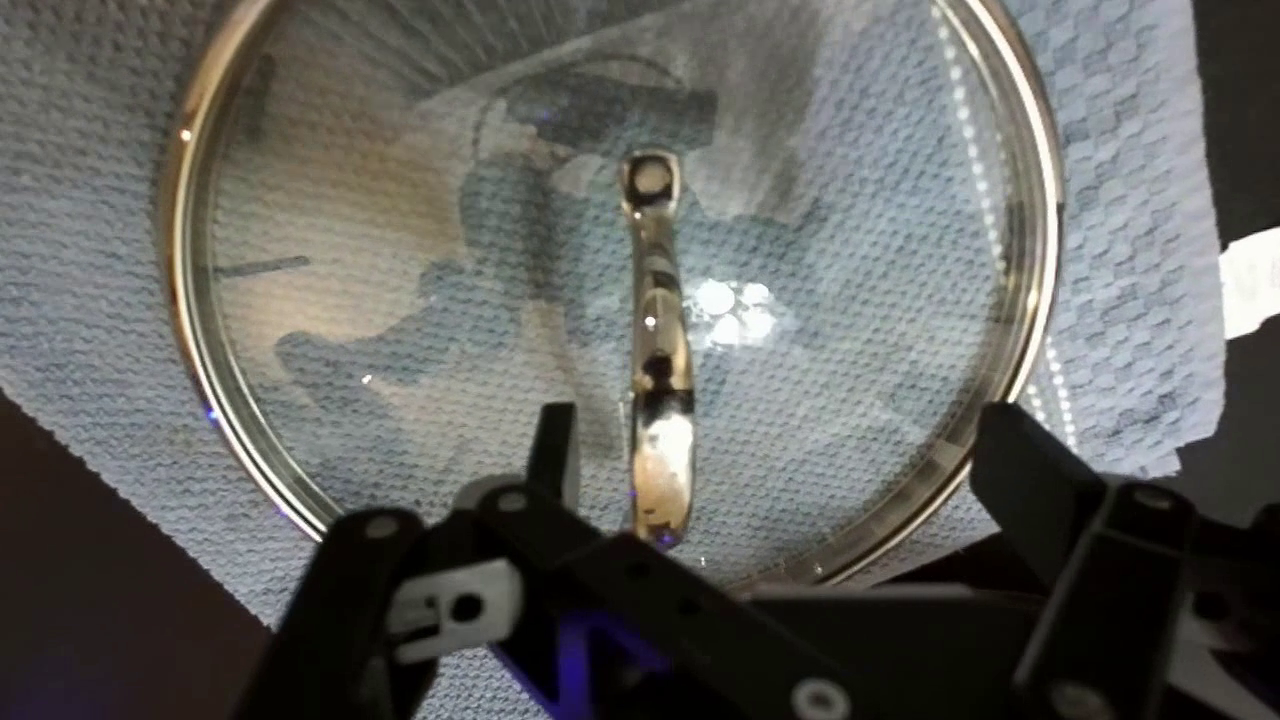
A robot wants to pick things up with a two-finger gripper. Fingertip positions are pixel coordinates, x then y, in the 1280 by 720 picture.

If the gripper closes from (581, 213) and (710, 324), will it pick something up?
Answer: No

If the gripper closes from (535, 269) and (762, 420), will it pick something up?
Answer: Yes

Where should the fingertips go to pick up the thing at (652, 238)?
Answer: [[577, 322], [724, 316]]

